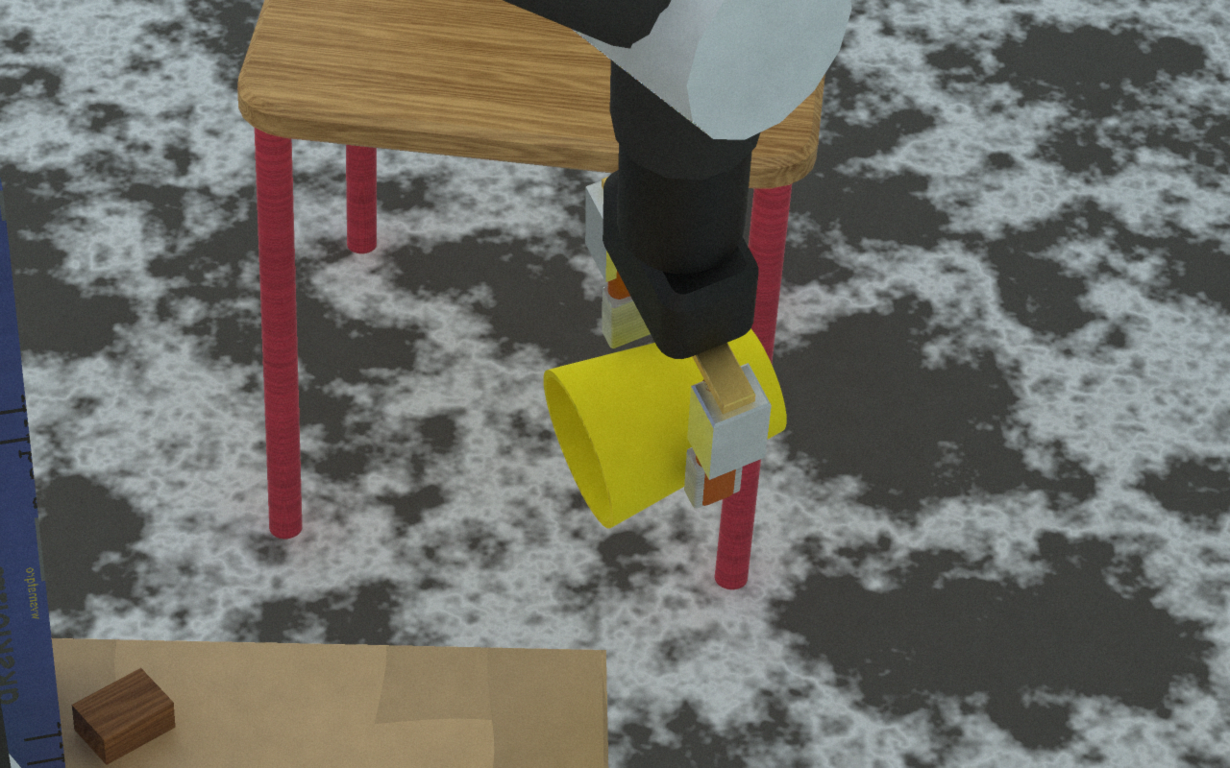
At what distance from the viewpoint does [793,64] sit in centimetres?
94.2

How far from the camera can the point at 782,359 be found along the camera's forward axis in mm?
2806

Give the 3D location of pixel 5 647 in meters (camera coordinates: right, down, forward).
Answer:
(-0.225, 0.097, 1.137)

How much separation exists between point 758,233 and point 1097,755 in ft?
1.696

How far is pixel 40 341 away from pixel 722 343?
69.75 inches

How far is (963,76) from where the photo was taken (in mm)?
3139

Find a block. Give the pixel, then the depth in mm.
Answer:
(123, 716), 1197 mm

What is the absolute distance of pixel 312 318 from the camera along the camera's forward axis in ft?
9.238

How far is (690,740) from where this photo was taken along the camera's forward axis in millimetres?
2462

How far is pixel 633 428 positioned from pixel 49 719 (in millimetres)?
248

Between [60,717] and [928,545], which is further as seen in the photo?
[928,545]

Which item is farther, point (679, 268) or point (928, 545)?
point (928, 545)

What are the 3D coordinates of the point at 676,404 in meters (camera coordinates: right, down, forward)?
(0.023, 0.008, 1.170)

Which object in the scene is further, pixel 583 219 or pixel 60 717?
pixel 583 219

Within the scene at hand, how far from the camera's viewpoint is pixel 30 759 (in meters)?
1.182

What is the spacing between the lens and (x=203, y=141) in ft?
9.840

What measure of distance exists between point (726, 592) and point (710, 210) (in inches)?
62.14

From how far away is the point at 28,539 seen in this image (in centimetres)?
110.4
